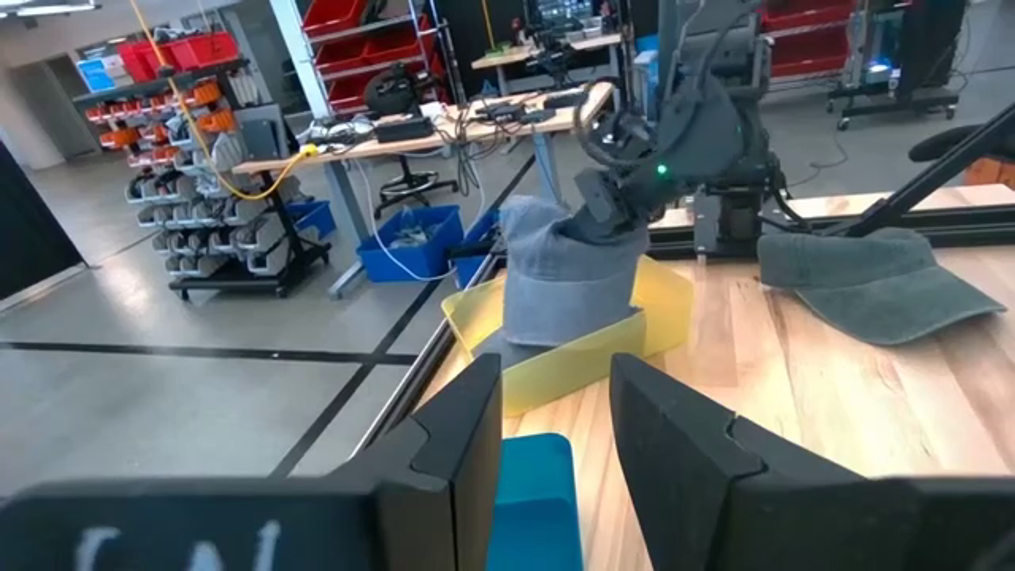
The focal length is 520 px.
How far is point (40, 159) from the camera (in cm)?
518.8
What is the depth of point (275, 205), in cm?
300.9
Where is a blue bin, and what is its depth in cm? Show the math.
Pixel: (424, 259)
Endpoints: (357, 251), (462, 238)
Size in pixels = √((462 - 357)² + (251 - 238)²) = 106 px
Real size ≈ 61.3 cm
Distance = focal length · real size / size in pixels = 520 · 61.3 / 106 = 300.7 cm
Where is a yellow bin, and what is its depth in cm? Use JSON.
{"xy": [555, 373], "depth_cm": 53.0}
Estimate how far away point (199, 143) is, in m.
2.631
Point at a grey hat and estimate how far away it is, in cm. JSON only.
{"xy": [873, 283], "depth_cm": 54.8}
